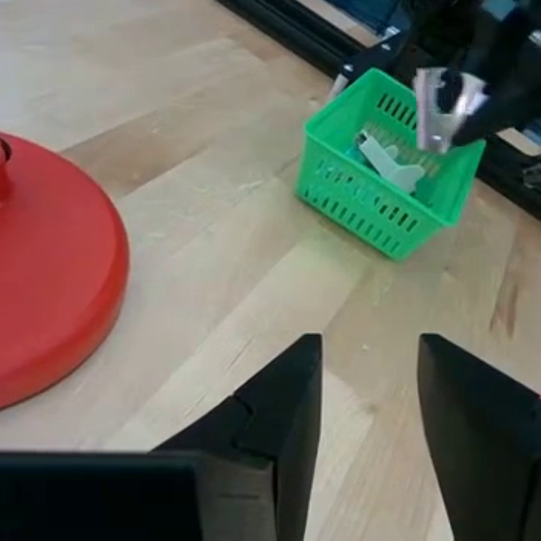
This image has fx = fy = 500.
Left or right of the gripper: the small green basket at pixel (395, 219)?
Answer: Right
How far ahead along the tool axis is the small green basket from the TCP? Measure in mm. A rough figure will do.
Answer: 228 millimeters
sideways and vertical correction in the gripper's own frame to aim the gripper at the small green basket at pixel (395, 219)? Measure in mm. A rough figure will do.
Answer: Right by 38 millimeters / down by 28 millimeters
